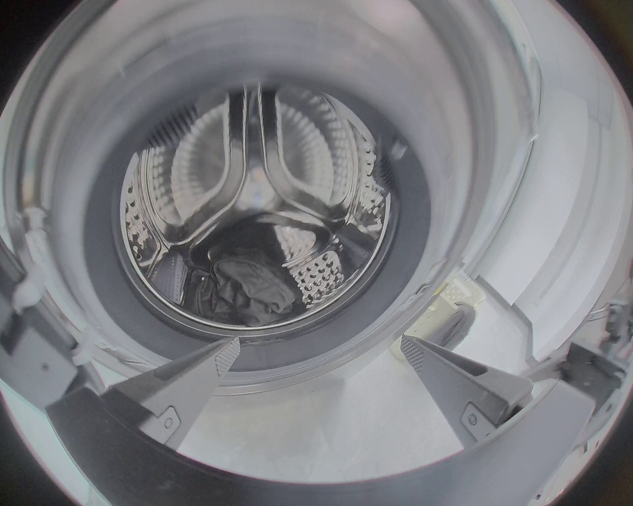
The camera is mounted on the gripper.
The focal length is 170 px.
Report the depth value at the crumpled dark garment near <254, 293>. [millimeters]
263 mm
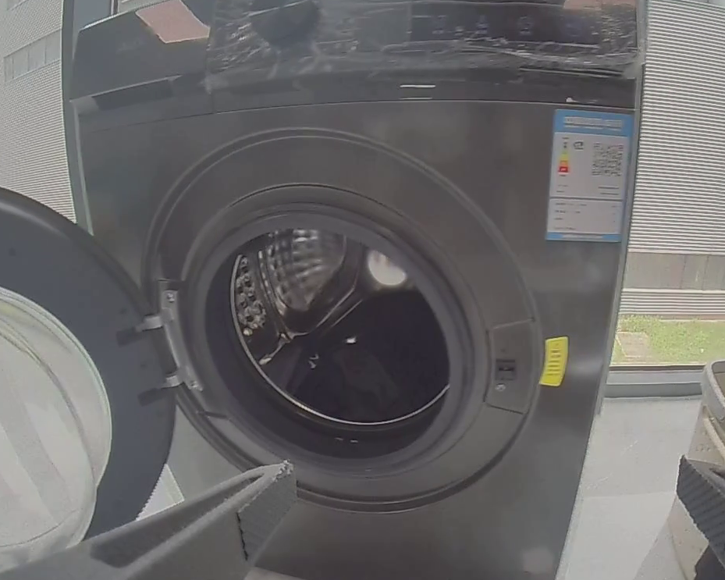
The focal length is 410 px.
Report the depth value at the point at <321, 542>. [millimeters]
566 mm
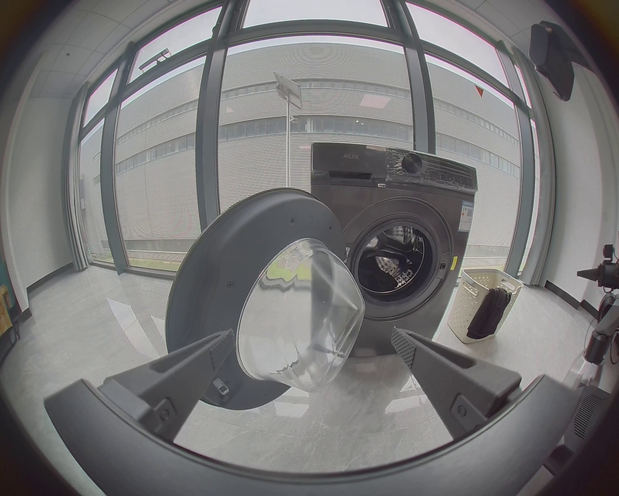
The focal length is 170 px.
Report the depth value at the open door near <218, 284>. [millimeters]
171 mm
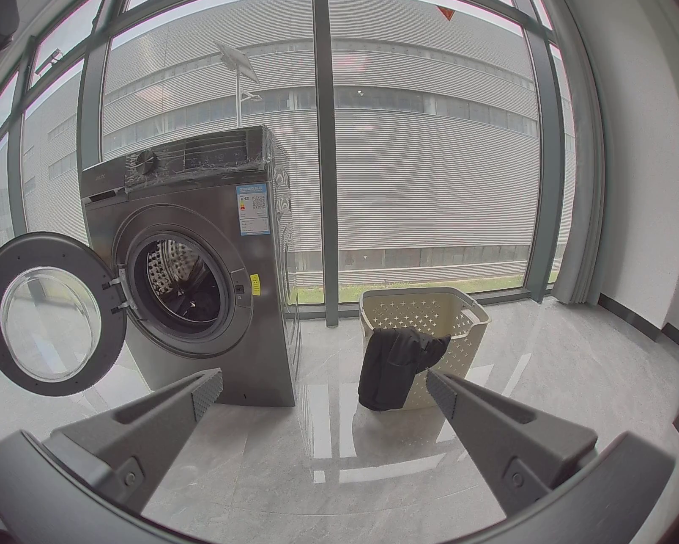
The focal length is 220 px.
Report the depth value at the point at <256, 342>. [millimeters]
562 mm
